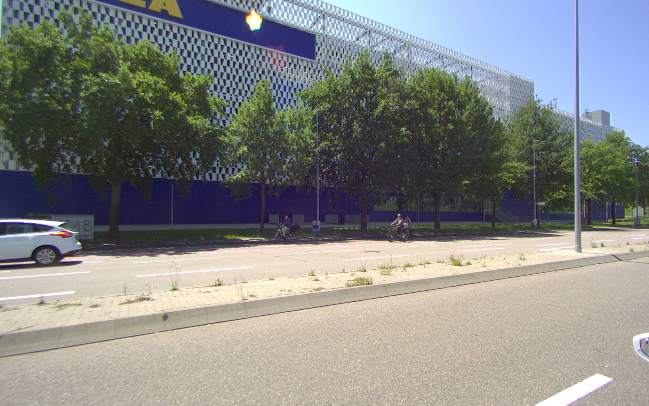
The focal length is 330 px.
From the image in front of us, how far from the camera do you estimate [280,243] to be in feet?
63.6

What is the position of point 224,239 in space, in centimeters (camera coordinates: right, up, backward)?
(-661, -211, -2152)

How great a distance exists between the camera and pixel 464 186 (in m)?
43.5

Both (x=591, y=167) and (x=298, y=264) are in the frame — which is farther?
(x=591, y=167)

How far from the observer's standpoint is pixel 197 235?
23.5 metres

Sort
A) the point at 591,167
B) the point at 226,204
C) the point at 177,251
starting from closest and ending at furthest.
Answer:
1. the point at 177,251
2. the point at 226,204
3. the point at 591,167

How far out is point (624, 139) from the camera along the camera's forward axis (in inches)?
2317

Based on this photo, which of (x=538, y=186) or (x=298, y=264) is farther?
(x=538, y=186)

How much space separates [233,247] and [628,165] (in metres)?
67.6

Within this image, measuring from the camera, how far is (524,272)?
25.7 feet

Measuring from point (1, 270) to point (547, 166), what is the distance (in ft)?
169

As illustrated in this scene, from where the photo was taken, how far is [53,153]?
70.9 ft

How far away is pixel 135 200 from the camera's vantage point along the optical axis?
34.1 metres

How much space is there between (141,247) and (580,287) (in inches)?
688

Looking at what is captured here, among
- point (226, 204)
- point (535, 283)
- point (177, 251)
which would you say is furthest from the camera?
point (226, 204)

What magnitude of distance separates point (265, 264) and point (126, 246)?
12.4 m

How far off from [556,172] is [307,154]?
3375cm

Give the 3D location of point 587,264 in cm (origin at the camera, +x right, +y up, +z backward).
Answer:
(714, -154, -912)

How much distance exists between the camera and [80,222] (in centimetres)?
1983

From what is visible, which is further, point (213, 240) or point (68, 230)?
point (213, 240)

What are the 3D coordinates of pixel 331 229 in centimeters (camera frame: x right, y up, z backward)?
(41, -214, -3065)

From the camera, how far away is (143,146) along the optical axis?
68.7ft

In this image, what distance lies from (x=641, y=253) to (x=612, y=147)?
60.8 m
